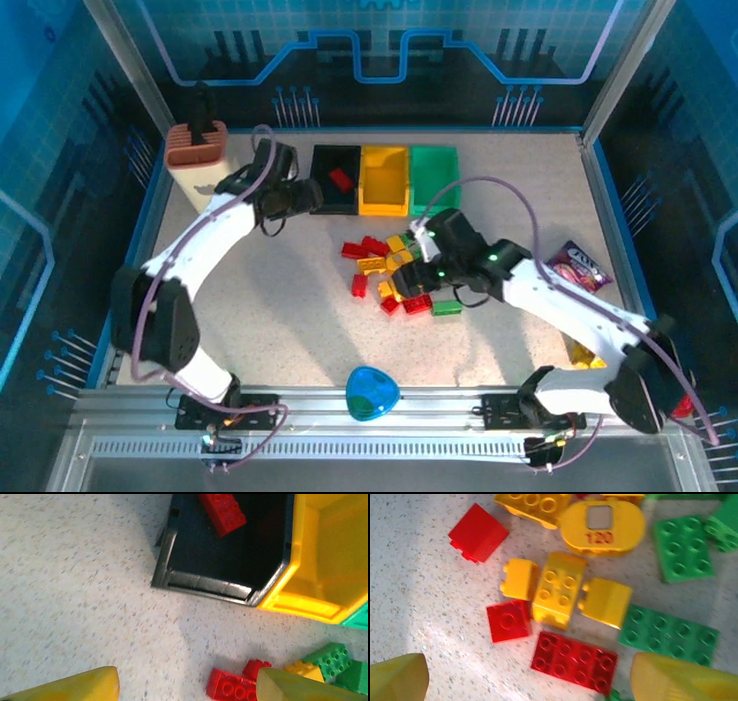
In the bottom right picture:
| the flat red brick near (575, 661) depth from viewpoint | 0.202 m |
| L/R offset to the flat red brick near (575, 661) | right: 0.038 m |
